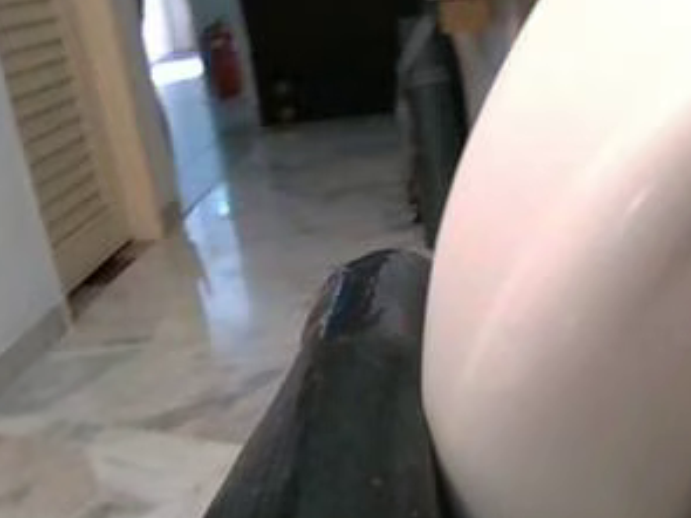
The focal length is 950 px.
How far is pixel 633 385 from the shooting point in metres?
0.06

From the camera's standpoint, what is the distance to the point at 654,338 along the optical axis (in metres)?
0.06

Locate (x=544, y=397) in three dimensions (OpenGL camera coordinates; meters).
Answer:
(0.012, -0.008, -0.056)

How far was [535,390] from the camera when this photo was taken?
0.06 metres

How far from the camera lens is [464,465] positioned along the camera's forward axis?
0.200 feet

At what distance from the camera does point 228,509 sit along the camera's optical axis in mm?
63

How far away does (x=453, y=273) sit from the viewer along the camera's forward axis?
6.2 centimetres

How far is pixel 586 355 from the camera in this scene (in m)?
0.06

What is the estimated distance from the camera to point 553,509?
6.0cm

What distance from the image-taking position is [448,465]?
62 mm
